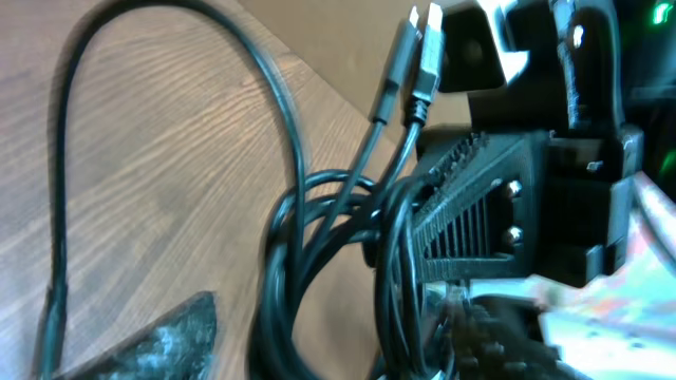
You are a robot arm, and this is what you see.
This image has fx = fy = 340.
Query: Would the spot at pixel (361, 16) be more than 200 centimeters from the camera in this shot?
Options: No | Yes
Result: No
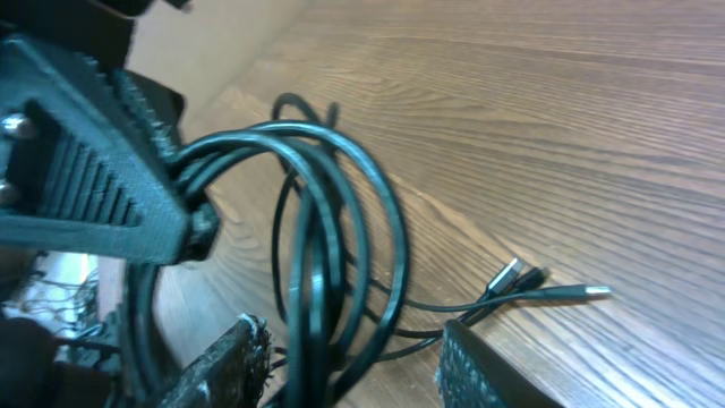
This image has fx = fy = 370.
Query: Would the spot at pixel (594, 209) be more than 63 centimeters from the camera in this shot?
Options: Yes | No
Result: No
